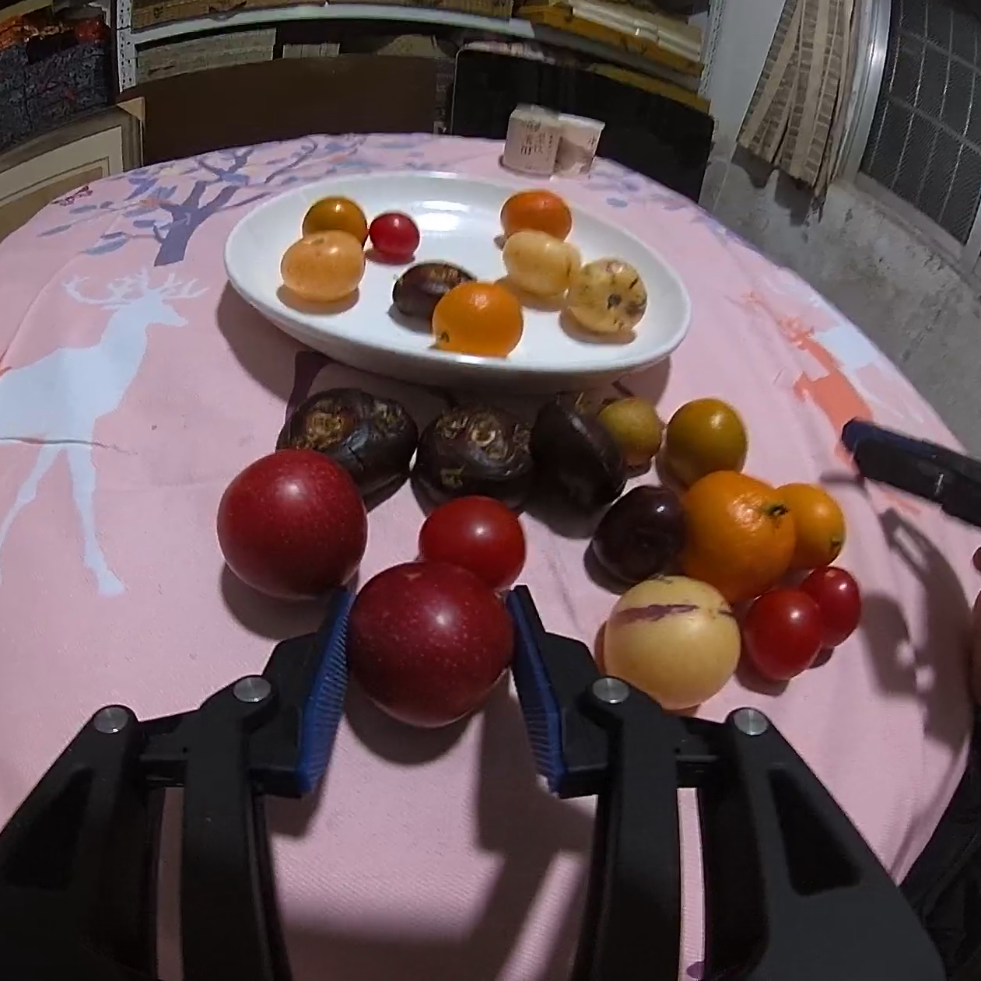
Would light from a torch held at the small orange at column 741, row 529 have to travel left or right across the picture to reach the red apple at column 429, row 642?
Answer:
left
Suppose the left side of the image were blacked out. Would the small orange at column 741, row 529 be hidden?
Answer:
no
